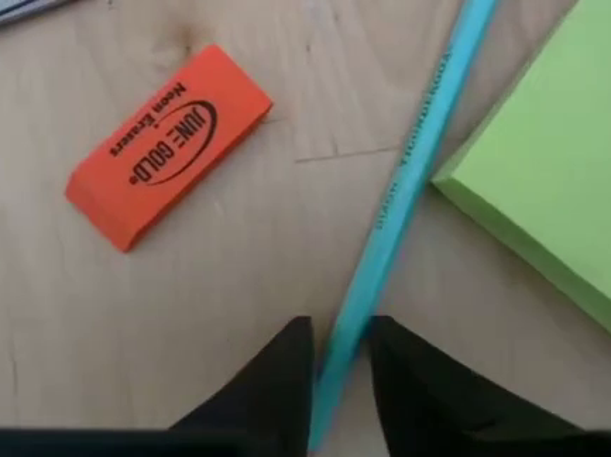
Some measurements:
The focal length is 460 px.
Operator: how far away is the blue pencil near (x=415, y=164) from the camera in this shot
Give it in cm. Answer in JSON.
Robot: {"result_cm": 10.2}
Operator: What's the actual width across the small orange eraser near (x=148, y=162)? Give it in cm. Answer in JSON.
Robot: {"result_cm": 1.9}
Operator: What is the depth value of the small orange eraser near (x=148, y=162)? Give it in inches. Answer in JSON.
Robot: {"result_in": 3.8}
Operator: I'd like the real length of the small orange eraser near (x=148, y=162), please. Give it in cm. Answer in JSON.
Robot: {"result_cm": 4.5}
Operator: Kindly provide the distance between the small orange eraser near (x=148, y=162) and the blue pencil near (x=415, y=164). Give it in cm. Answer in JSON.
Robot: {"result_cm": 5.8}
